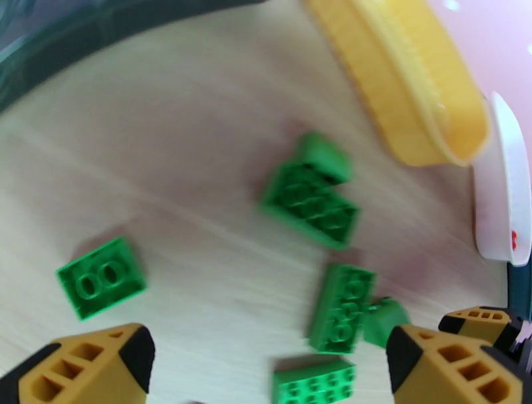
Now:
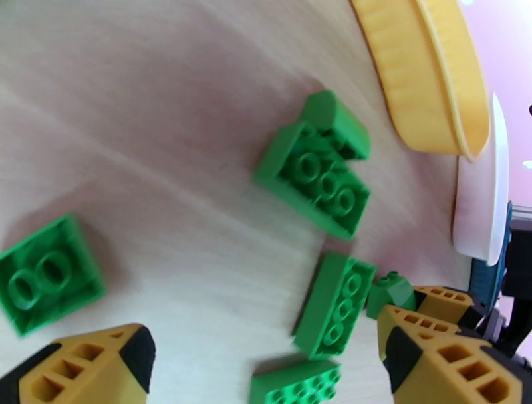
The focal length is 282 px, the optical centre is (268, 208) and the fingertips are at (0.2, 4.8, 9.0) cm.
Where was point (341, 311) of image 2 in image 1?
[347, 313]
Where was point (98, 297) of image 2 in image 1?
[142, 293]
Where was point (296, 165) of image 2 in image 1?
[287, 194]
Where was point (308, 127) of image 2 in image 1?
[291, 164]
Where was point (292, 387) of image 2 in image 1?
[305, 380]
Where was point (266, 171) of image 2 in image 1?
[265, 200]
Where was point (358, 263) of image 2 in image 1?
[355, 269]
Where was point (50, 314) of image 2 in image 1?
[106, 303]
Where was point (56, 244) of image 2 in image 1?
[113, 256]
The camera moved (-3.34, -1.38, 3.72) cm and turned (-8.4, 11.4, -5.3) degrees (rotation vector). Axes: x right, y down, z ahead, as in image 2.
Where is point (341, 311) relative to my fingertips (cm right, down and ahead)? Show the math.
In image 1: (347, 313)
Lens distortion: small
Without the rotation = (347, 313) rotated by (8.4, -11.4, 5.3) degrees = (280, 269)
Disparity in x = 280 − 341 = -61 px
Pixels from centre = 280 − 268 = 12 px
Depth = (focal length × move right − pixels from centre × move ahead) / disparity = (282 × (-3.34) − 12 × 3.72) / (-61) = (-941.88 − 44.64) / (-61) = -986.52 / (-61) = 16.2 cm
Right of the camera ≈ 4.6 cm
Down from the camera ≈ 6.4 cm
From the fingertips = (right, down, depth) − fingertips = (4.6, 6.4, 16.2) − (0.2, 4.8, 9.0) = (4.4, 1.6, 7.2) cm
Between the fingers? no
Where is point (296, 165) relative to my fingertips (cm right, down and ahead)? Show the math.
In image 1: (287, 194)
Lens distortion: small
Without the rotation = (287, 194) rotated by (8.4, -11.4, 5.3) degrees = (234, 151)
Disparity in x = 234 − 296 = -62 px
Pixels from centre = 234 − 268 = -34 px
Depth = (focal length × move right − pixels from centre × move ahead) / disparity = (282 × (-3.34) − (-34) × 3.72) / (-62) = (-941.88 − (-126.48)) / (-62) = -815.4 / (-62) = 13.2 cm
Right of the camera = (x − centre x) × depth / focal length = (296 − 268) × 13.2 / 282 = 1.3 cm
Down from the camera = (y − centre y) × depth / focal length = (165 − 208) × 13.2 / 282 = -2.0 cm
From the fingertips = (right, down, depth) − fingertips = (1.3, -2.0, 13.2) − (0.2, 4.8, 9.0) = (1.1, -6.8, 4.2) cm
Between the fingers? no
